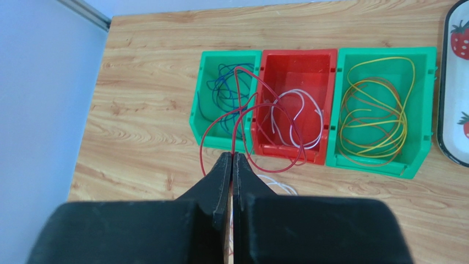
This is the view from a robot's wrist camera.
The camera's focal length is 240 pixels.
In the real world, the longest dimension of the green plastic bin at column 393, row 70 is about 182 millimetres.
